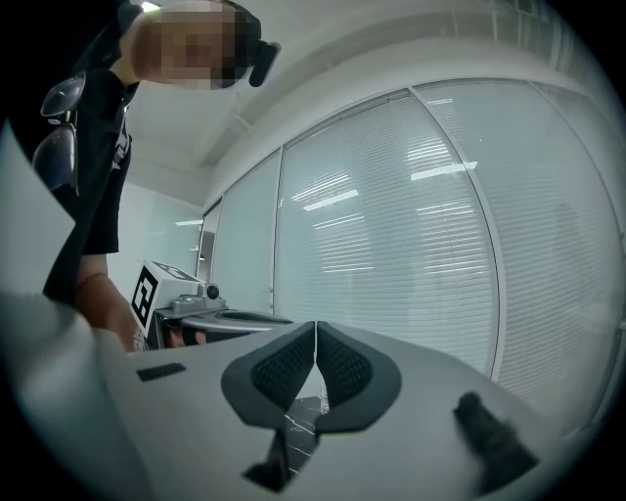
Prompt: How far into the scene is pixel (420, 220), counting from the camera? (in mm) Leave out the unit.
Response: 516

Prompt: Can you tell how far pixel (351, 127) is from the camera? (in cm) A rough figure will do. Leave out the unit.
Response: 78

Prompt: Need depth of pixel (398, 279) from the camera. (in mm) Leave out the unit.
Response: 532

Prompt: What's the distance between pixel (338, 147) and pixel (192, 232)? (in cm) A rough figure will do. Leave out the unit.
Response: 248

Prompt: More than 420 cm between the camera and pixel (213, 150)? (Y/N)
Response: N

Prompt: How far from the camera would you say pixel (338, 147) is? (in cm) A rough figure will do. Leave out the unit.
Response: 80

